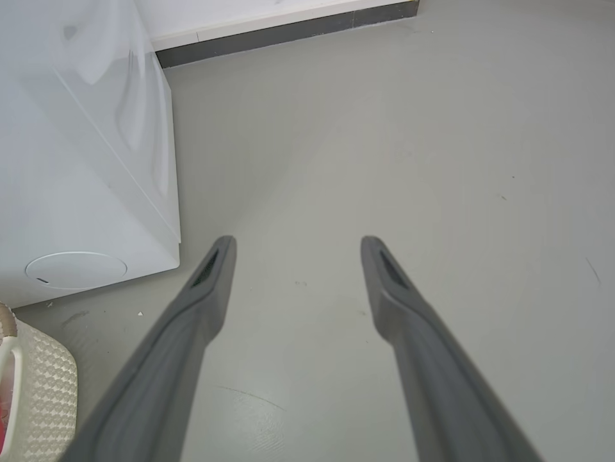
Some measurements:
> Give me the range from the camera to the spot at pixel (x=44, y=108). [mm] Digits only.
219
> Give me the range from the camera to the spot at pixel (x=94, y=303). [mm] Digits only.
468
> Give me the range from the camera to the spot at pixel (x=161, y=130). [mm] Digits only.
555
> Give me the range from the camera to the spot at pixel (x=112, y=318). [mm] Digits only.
457
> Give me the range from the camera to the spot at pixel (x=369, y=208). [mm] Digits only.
547
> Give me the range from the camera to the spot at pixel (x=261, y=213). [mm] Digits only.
548
